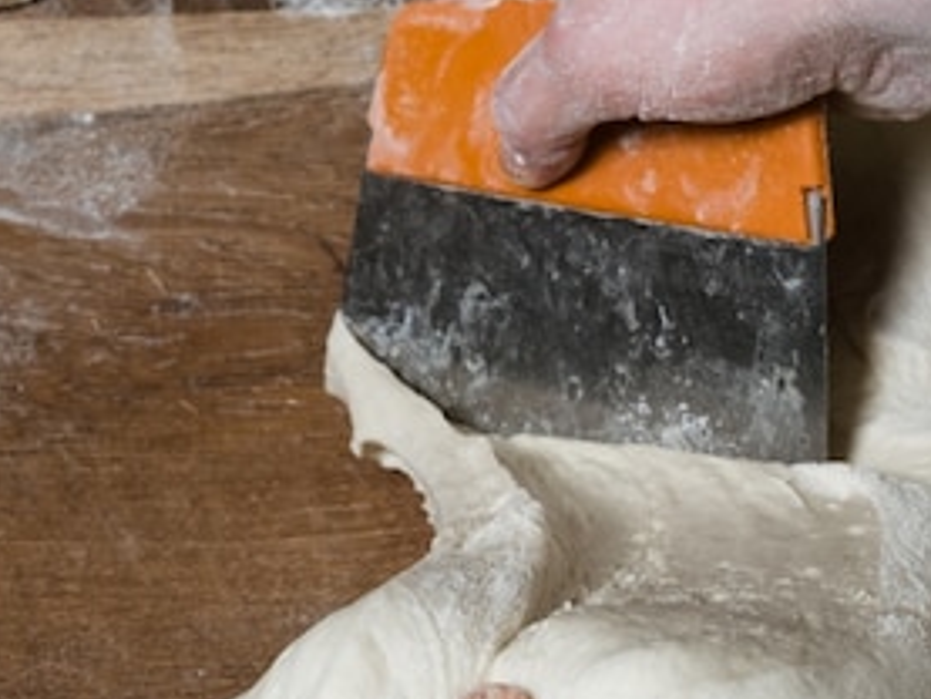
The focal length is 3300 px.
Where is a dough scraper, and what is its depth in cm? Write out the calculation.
Pixel: (589, 260)
Endpoints: (368, 156), (825, 371)
Size in the image = sqrt((825 - 368)^2 + (371 - 156)^2) = 505 px
Physical size: about 12.1 cm
Depth = focal length * physical size / size in the image = 3300 * 12.1 / 505 = 79.1 cm
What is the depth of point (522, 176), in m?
0.777
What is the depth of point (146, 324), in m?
0.930
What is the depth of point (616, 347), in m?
0.795
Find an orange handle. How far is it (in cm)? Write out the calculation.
Pixel: (616, 156)
Endpoints: (381, 75), (831, 206)
Size in the image = sqrt((831 - 381)^2 + (206 - 75)^2) = 469 px
Physical size: about 11.0 cm
Depth = focal length * physical size / size in the image = 3300 * 11.0 / 469 = 77.4 cm
